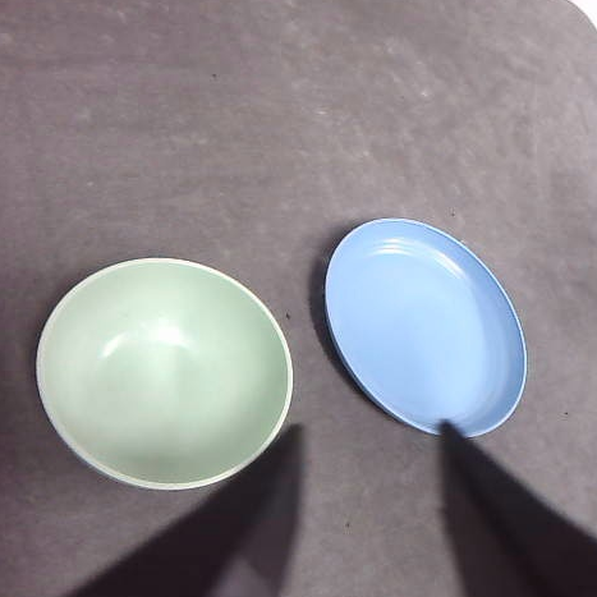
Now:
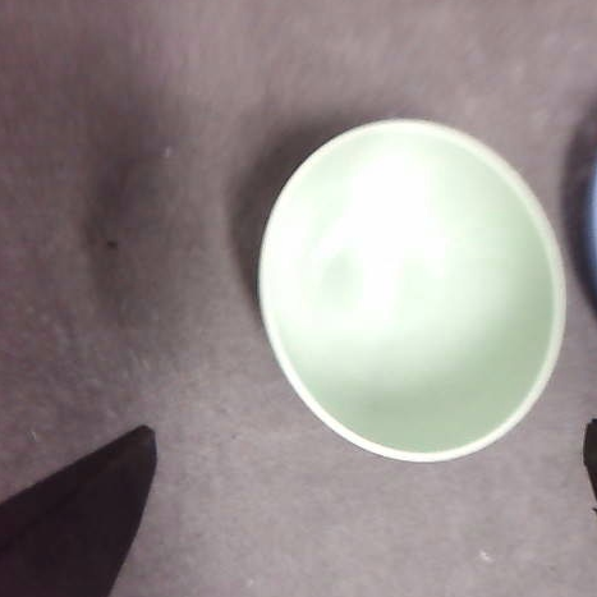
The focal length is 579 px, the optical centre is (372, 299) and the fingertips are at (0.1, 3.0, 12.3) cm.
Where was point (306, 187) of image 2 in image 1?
[75, 309]
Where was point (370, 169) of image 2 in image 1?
[132, 295]
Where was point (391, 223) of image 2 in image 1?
[162, 336]
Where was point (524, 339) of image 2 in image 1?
[272, 399]
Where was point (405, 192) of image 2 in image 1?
[169, 311]
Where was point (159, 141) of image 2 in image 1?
out of view
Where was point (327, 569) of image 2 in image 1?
out of view
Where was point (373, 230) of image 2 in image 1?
[147, 343]
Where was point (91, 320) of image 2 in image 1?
out of view
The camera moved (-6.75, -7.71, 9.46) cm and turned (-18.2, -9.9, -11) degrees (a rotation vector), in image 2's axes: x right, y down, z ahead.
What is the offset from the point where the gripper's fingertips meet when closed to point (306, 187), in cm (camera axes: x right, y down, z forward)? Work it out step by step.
Same point in image 1: (75, 309)
Lens distortion: small
Corrected for the turn = (75, 309) rotated by (18.2, 9.9, 11) degrees = (200, 78)
Disparity in y = 78 - 187 = -109 px
Pixels from centre = 78 - 299 = -221 px
Depth = (focal length * move down - pixels from centre * move ahead) / disparity = (579 * (-7.71) - (-221) * 9.46) / (-109) = (-4464.09 - (-2090.66)) / (-109) = -2373.43 / (-109) = 21.8 cm
Right of the camera = (x - centre x) * depth / focal length = (306 - 372) * 21.8 / 579 = -2.5 cm
Down from the camera = (y - centre y) * depth / focal length = (187 - 299) * 21.8 / 579 = -4.2 cm
Offset = (right, down, depth) - fingertips = (-2.5, -4.2, 21.8) - (0.1, 3.0, 12.3) = (-2.6, -7.2, 9.5) cm
Between the fingers? no
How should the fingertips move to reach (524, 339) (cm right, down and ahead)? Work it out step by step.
Same point in image 1: (272, 399)
Lens distortion: small
Corrected for the turn = (272, 399) rotated by (18.2, 9.9, 11) degrees = (374, 203)
Disparity in x = 374 - 524 = -150 px
Pixels from centre = 374 - 372 = 2 px
Depth = (focal length * move right - pixels from centre * move ahead) / disparity = (579 * (-6.75) - 2 * 9.46) / (-150) = (-3908.25 - 18.92) / (-150) = -3927.17 / (-150) = 26.2 cm
Right of the camera = (x - centre x) * depth / focal length = (524 - 372) * 26.2 / 579 = 6.9 cm
Down from the camera = (y - centre y) * depth / focal length = (339 - 299) * 26.2 / 579 = 1.8 cm
Offset = (right, down, depth) - fingertips = (6.9, 1.8, 26.2) - (0.1, 3.0, 12.3) = (6.8, -1.2, 13.9) cm
Between the fingers? no
